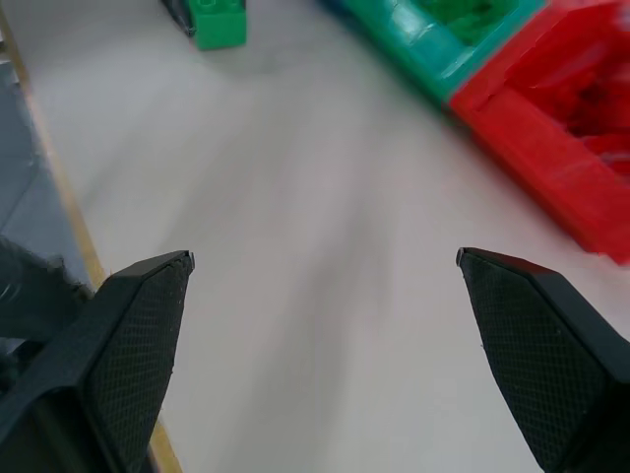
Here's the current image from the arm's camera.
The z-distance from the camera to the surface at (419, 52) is twenty-two centimetres.
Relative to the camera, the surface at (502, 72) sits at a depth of twenty centimetres.
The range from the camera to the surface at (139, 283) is seven centimetres.
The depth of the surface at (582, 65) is twenty-two centimetres.
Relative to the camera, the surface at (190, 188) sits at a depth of eighteen centimetres.
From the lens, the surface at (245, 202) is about eighteen centimetres away.
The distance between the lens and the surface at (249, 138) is twenty-one centimetres.
